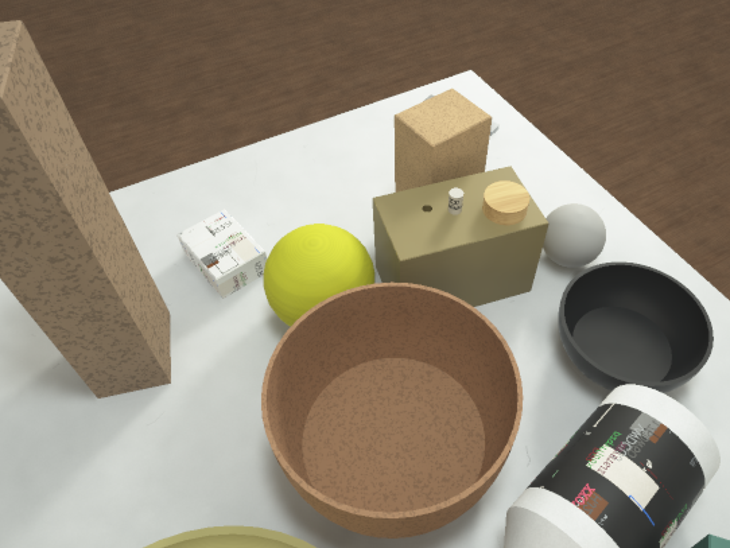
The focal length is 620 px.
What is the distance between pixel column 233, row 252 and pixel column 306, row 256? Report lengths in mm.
Approximately 82 millimetres
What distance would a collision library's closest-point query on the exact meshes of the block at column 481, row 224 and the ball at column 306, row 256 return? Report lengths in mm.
Approximately 8 millimetres
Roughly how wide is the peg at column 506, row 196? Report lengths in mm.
Approximately 26 millimetres
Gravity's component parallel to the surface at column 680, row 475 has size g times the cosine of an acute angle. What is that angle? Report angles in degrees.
Approximately 54°
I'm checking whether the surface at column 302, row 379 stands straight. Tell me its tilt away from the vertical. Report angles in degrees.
Approximately 12°
